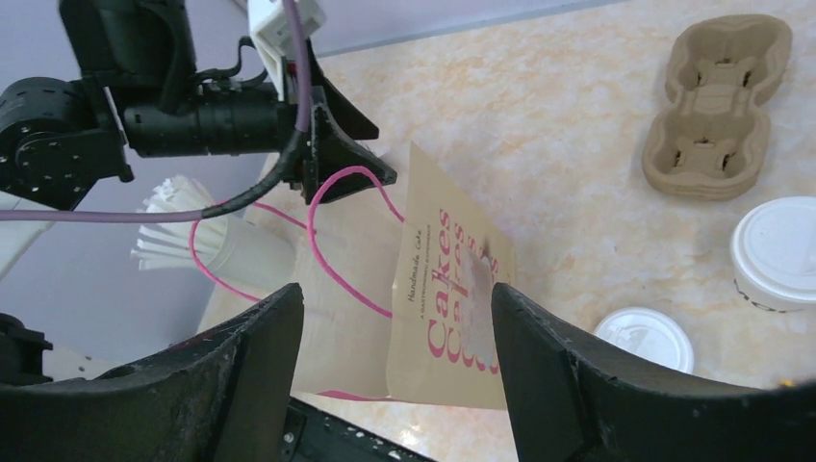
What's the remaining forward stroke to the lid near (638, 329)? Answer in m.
Looks like 0.120 metres.

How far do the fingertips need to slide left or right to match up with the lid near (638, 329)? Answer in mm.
Best guess: 243 millimetres to the right.

